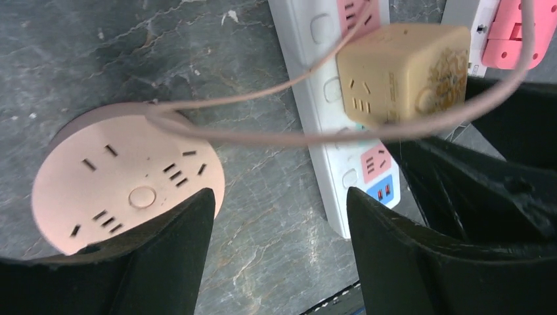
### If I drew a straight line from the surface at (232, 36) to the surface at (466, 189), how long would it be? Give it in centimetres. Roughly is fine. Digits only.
16

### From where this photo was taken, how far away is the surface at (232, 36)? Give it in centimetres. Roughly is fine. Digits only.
18

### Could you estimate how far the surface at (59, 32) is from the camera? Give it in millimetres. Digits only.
141

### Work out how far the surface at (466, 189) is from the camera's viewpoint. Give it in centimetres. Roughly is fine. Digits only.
14

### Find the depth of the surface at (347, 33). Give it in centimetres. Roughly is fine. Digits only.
19

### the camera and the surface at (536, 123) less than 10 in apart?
Yes.

